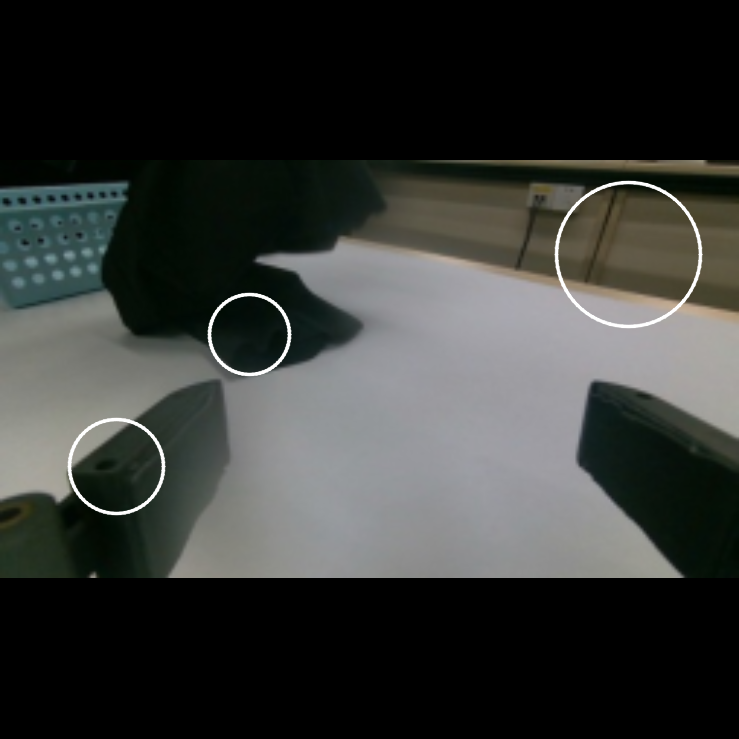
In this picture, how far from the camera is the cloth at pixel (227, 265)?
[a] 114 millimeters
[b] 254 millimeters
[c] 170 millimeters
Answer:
b
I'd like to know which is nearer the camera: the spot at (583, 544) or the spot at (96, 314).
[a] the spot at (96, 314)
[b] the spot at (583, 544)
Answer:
b
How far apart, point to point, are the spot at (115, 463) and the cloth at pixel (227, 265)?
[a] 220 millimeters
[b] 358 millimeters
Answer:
a
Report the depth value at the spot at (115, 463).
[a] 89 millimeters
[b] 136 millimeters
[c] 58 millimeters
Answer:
c
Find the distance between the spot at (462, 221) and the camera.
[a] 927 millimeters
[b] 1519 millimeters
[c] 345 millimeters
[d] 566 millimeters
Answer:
b
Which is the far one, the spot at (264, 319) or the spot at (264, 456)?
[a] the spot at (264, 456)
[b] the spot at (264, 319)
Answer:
b
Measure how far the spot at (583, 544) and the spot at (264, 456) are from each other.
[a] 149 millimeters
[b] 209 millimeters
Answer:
a
